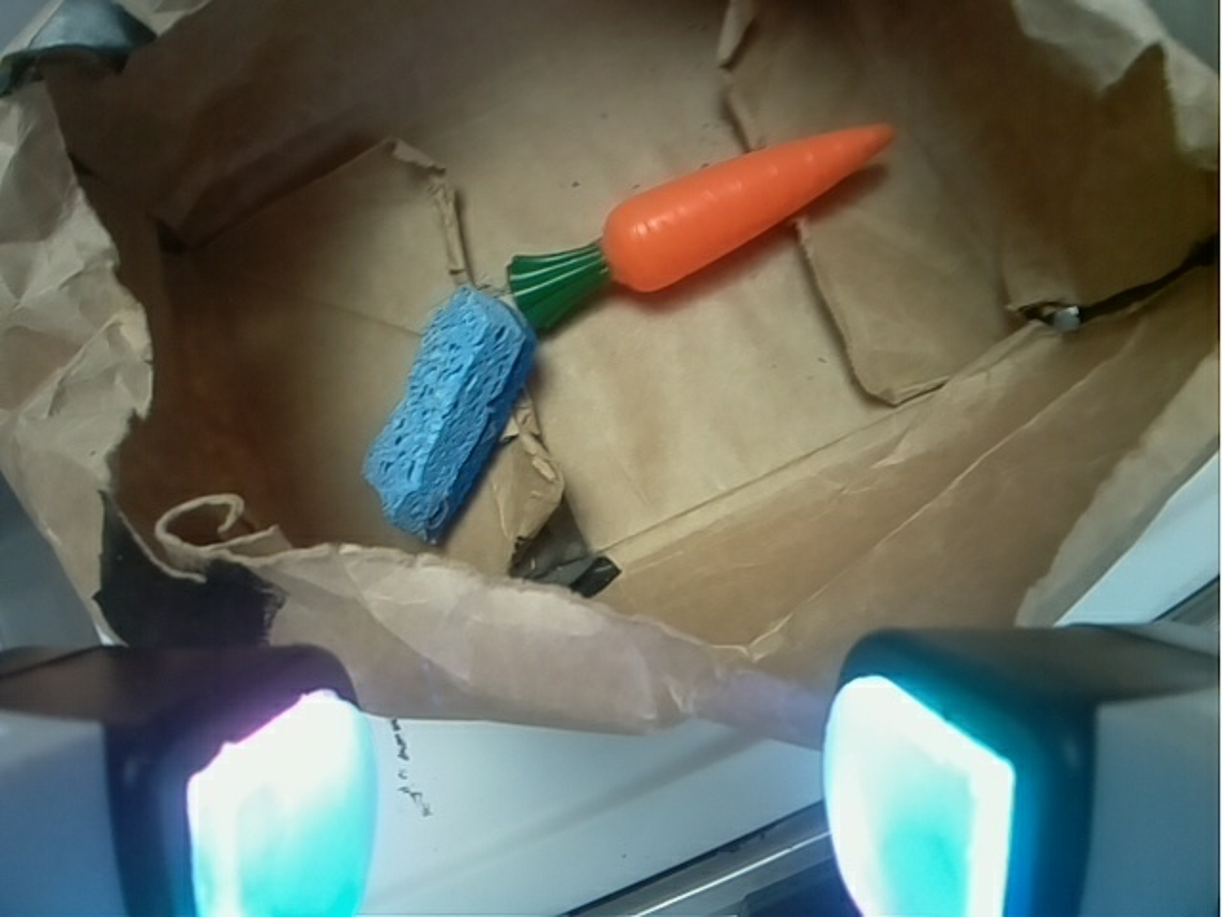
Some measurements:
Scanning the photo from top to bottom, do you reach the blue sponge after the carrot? yes
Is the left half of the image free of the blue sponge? no
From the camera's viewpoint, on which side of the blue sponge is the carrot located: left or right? right
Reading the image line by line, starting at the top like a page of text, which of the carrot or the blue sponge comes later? the blue sponge
